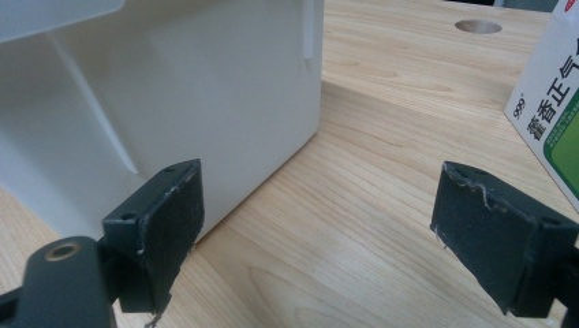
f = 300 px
Looking at the box wall at (205, 103) and the spot at (410, 90), the camera sits closer to the box wall at (205, 103).
Of the pair the spot at (310, 33) and the spot at (373, 84), the one farther out is the spot at (373, 84).
The distance from the camera to the spot at (443, 238) comes out to 9.1 centimetres.
Of the spot at (63, 258) and the spot at (359, 230), the one sitting further away is the spot at (359, 230).
The depth of the spot at (342, 178) is 18.8 centimetres.
A string stretched from the spot at (373, 84) to the box wall at (205, 103) would measure 19.1 centimetres.
